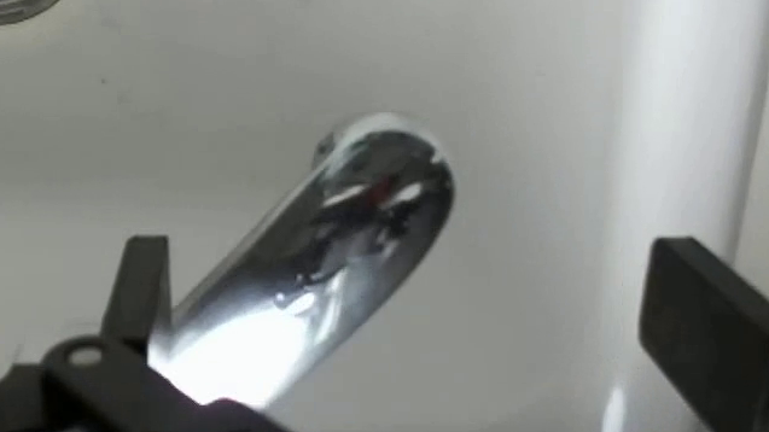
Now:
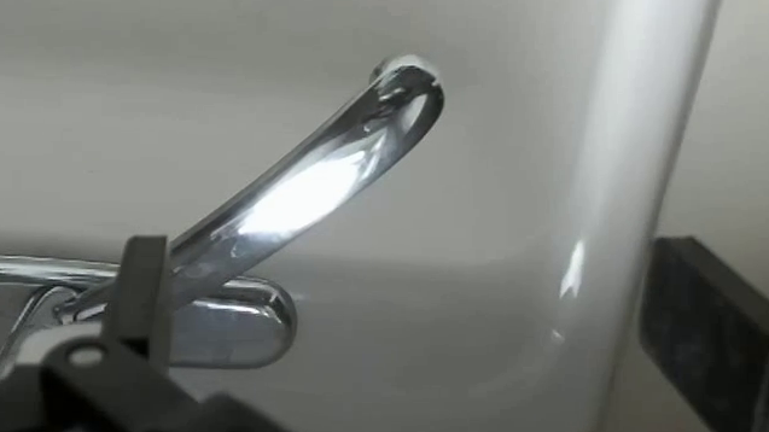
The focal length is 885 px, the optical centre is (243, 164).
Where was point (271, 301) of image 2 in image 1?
out of view
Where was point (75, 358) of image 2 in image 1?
on the gripper
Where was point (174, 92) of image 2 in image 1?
[52, 218]
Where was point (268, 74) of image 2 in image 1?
[172, 187]
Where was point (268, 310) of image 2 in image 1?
out of view
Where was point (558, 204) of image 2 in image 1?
[579, 334]
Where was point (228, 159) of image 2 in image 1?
hidden
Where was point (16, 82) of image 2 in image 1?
out of view
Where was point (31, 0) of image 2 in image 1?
out of view
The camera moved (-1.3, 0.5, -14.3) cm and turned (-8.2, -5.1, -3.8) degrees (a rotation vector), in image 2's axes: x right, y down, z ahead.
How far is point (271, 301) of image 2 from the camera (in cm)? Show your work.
Same point in image 1: out of view, so can't triangulate
Depth: about 49.6 cm
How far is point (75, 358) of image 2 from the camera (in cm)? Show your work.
Same point in image 1: it moves with the camera, so can't triangulate
Depth: about 11.4 cm
